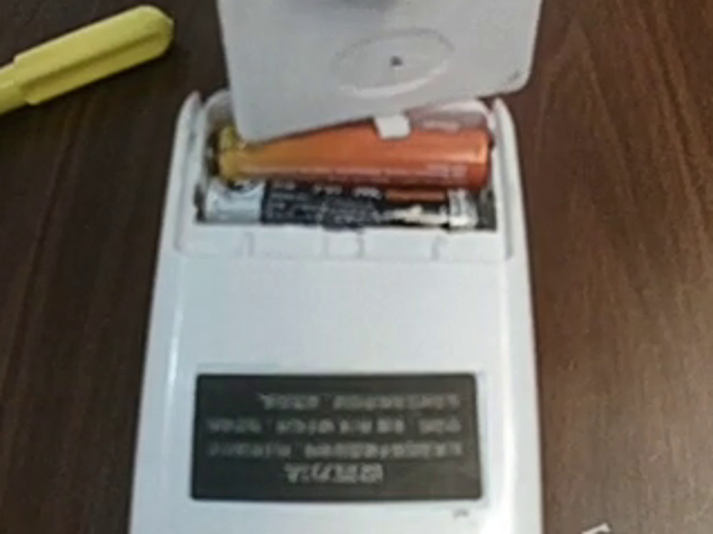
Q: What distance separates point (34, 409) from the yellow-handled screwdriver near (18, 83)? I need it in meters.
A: A straight line from point (34, 409) to the yellow-handled screwdriver near (18, 83) would be 0.12 m long.
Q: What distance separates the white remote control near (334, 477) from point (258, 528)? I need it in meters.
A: A straight line from the white remote control near (334, 477) to point (258, 528) would be 0.01 m long.
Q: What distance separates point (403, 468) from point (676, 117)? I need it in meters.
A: A straight line from point (403, 468) to point (676, 117) would be 0.16 m long.
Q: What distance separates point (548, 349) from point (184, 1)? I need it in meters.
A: A straight line from point (548, 349) to point (184, 1) would be 0.19 m long.
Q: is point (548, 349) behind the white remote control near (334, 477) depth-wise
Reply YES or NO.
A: YES.
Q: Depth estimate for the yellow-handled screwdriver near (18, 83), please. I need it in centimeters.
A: The yellow-handled screwdriver near (18, 83) appears at a camera distance of 24 cm.
